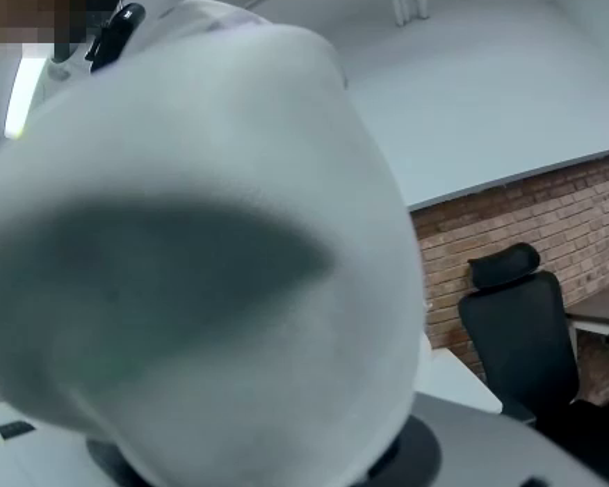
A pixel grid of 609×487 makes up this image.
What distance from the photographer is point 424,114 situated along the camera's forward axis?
3.404 ft

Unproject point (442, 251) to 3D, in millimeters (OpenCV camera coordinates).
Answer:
(709, 25, 1026)

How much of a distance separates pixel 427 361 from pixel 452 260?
0.502 metres

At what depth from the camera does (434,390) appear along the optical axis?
1.820 ft

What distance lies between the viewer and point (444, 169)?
963 mm

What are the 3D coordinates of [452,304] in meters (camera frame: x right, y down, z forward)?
(0.746, 0.275, 0.952)

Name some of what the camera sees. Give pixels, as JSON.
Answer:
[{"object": "umbrella", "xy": [200, 260]}]

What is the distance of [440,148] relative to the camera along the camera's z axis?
0.985 m

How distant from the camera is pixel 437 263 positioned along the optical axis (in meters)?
1.021

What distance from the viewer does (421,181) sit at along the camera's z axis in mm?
990

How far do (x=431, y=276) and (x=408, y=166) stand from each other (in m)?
0.549

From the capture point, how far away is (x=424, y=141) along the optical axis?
1.014 m

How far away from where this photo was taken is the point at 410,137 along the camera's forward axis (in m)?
1.042
